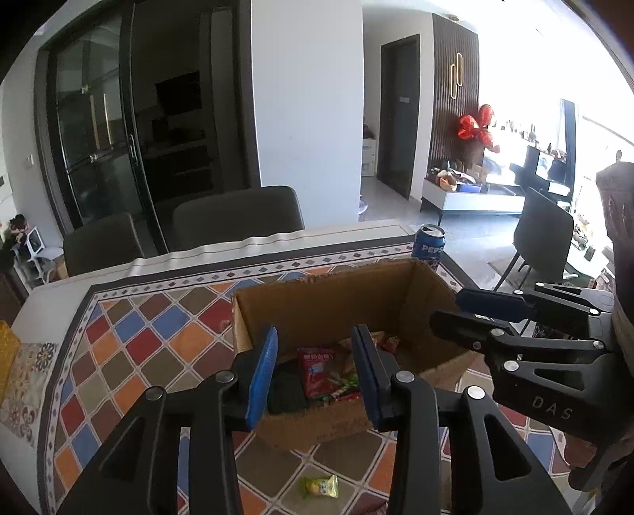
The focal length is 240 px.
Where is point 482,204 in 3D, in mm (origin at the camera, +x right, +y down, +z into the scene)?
(1826, -713, 2127)

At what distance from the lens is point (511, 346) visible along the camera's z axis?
7.4cm

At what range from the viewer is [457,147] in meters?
2.066

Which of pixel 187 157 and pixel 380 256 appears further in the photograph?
pixel 187 157

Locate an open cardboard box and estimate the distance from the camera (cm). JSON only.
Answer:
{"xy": [337, 293], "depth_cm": 28.7}

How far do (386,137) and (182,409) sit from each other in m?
3.660

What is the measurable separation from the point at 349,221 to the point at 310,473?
147.6cm

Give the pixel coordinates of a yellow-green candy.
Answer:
(320, 486)

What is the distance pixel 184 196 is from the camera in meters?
2.856

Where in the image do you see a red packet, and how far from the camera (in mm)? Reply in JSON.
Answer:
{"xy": [317, 372], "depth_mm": 298}

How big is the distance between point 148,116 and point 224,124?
2332mm

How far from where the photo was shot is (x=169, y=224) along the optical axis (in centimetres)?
232.8

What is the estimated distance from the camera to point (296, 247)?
0.595m

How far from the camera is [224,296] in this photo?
45.9 centimetres

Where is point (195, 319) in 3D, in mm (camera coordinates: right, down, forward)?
(-220, 92, 411)

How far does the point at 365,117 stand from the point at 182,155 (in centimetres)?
271.6

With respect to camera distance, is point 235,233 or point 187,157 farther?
point 187,157

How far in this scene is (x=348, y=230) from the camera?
660 millimetres

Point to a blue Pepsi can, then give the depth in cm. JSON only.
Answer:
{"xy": [428, 248], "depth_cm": 42.9}

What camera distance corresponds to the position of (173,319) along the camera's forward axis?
1.335 ft

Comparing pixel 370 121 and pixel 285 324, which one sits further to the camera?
pixel 370 121
